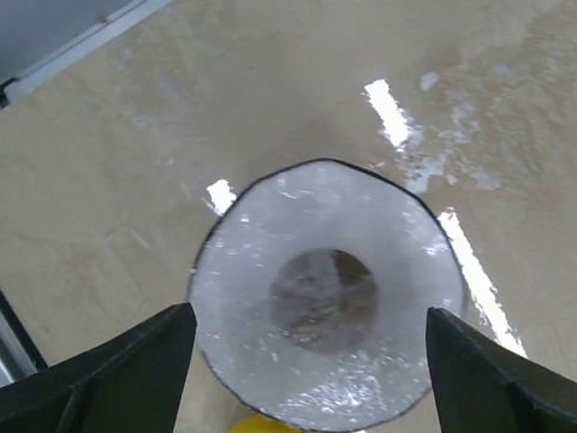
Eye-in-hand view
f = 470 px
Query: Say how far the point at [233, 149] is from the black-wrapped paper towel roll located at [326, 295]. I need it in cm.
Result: About 13.4 centimetres
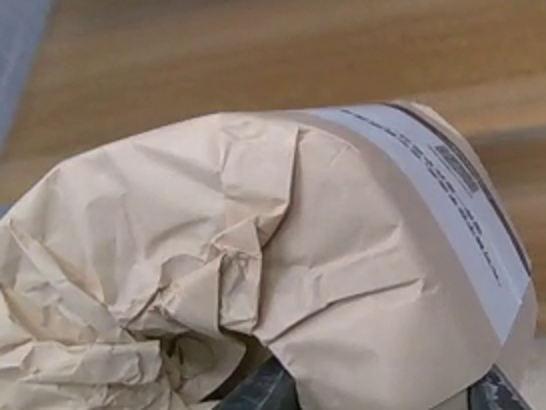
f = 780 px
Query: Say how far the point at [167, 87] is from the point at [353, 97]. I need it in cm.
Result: About 9.5 centimetres
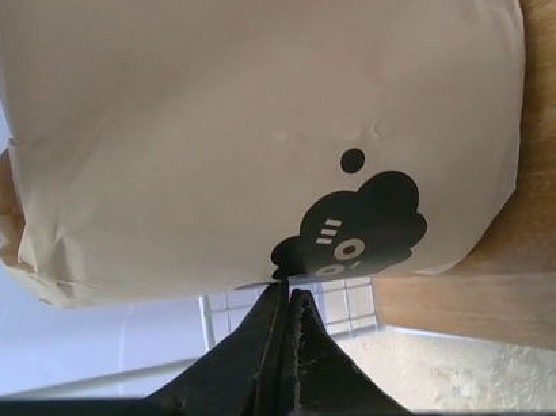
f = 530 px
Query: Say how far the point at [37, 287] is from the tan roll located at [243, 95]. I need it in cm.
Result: About 5.8 centimetres
